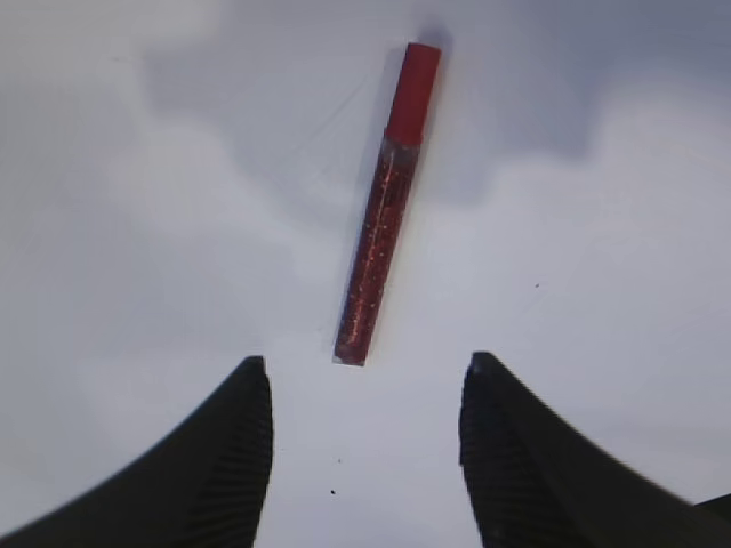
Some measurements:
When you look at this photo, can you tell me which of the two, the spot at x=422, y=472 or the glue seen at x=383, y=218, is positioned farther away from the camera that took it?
spot at x=422, y=472
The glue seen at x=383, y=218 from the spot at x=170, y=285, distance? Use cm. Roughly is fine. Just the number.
11
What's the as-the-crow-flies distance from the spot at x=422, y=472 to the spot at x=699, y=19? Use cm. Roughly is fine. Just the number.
21
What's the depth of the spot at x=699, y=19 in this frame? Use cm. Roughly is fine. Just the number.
17
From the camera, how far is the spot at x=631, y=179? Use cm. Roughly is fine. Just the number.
19
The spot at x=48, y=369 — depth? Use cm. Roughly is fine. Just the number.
30
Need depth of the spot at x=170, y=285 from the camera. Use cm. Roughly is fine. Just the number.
26
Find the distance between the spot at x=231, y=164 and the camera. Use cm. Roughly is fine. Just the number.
23
